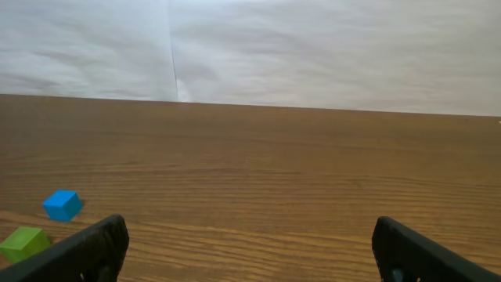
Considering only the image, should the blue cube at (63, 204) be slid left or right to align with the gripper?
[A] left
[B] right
B
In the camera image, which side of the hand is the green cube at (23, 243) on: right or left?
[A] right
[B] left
B
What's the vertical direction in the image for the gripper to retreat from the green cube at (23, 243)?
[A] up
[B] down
A
